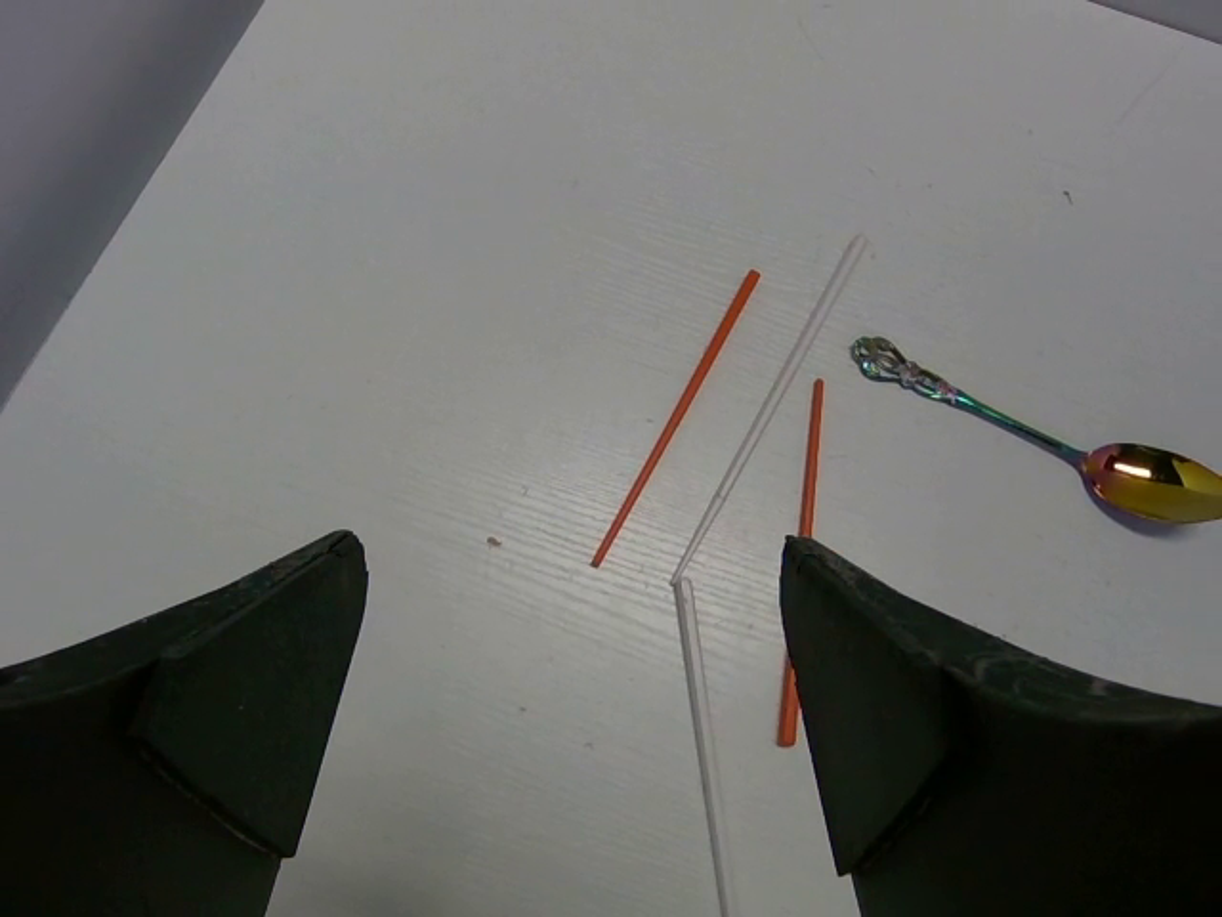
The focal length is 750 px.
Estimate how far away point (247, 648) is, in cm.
10.1
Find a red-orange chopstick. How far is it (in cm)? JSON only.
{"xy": [753, 276], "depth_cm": 41.7}
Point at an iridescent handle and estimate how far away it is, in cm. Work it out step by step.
Pixel: (881, 362)
Edge pixels: (854, 342), (937, 400)
Size in pixels = √((937 - 854)² + (400 - 342)²) = 101 px
Real size ≈ 5.5 cm
Distance from the camera = focal length × real size / size in pixels = 750 × 5.5 / 101 = 40.8 cm
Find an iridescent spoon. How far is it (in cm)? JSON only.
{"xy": [1148, 482], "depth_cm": 37.6}
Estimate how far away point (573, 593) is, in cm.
36.1
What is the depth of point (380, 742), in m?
0.335
